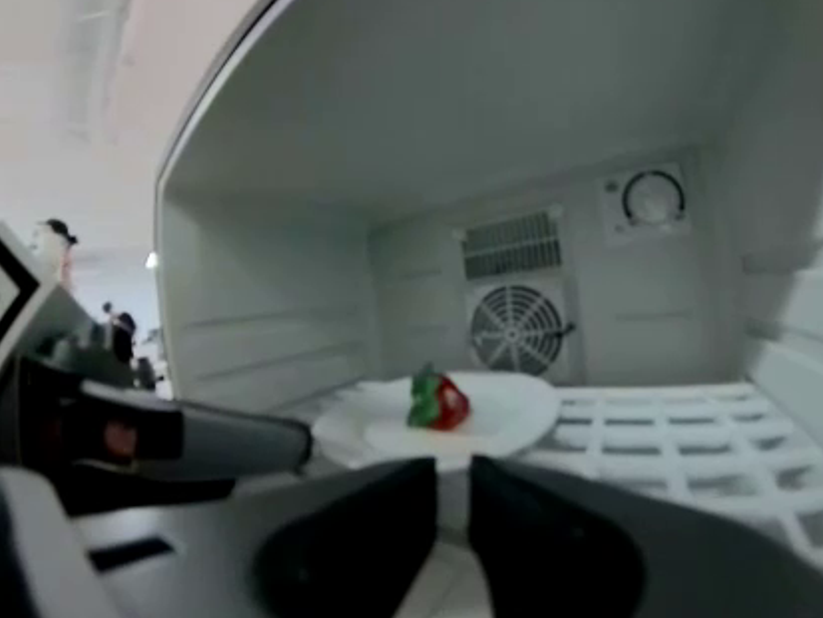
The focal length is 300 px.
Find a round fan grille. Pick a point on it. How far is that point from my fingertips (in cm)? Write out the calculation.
Where the fingertips would meet: pixel (428, 456), depth ≈ 10.7 cm
Round fan grille: pixel (515, 325), depth ≈ 24.7 cm
Forward = object depth - fingertip depth = 24.7 - 10.7 = 14.0 cm
Right of the fingertips ≈ 6.4 cm
Down from the fingertips ≈ -4.4 cm
Straight-line distance = √(forward² + right² + down²) = √(14.0² + 6.4² + (-4.4)²) = 16.0 cm
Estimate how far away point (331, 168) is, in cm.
19.6
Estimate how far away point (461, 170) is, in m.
0.23
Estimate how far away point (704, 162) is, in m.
0.16
